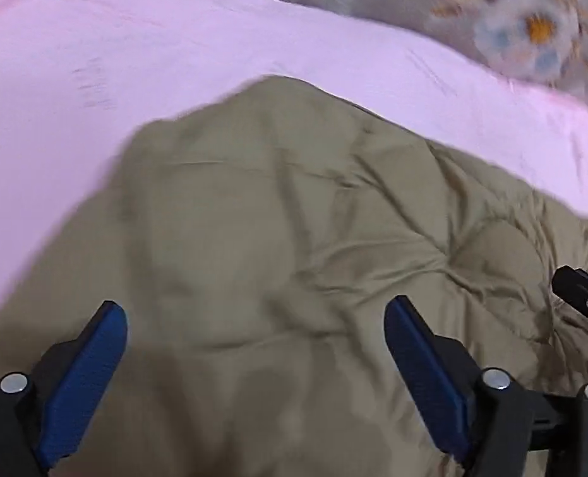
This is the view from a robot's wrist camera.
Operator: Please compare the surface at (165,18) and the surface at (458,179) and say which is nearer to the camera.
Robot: surface at (458,179)
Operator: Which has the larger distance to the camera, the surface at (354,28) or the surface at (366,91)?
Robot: surface at (354,28)
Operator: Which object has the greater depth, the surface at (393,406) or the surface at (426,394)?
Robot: surface at (393,406)
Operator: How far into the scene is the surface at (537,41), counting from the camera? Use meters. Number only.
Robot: 0.558
